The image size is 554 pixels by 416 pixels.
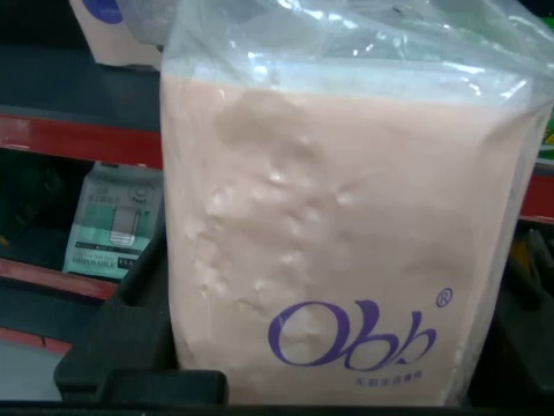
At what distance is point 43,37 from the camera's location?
52.5cm

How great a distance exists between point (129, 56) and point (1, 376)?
47.18 inches

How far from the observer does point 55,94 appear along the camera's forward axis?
0.451 metres

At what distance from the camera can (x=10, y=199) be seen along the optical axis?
0.838m

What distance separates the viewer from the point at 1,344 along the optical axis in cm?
124.0

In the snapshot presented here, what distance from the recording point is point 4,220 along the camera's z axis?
82.8 cm

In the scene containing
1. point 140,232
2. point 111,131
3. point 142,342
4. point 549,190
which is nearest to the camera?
point 142,342

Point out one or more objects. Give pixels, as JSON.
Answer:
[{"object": "held roll pack", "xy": [345, 220]}]

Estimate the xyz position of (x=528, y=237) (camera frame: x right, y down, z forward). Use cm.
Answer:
(47.5, 5.6, 70.4)

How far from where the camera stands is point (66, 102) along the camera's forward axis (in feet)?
1.439

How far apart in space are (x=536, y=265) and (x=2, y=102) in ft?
2.795

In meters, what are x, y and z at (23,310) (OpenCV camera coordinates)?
(-0.808, 0.326, 1.221)

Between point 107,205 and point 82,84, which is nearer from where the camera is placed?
point 82,84

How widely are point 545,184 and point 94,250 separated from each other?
29.10 inches

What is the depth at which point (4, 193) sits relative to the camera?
0.820 meters

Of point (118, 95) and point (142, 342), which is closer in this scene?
point (142, 342)

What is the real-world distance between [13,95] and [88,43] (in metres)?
0.118

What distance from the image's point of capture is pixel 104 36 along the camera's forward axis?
0.447 m
